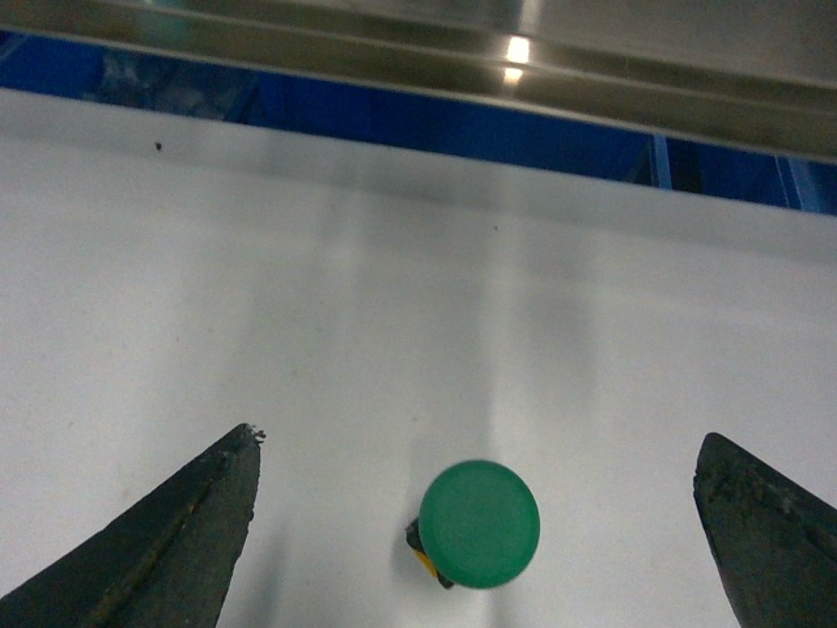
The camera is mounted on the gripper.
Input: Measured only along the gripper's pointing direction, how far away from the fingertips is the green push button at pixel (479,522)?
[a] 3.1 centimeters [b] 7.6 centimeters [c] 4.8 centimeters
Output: [a] 3.1 centimeters
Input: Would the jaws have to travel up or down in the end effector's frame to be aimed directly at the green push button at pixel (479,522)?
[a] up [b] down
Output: [b] down
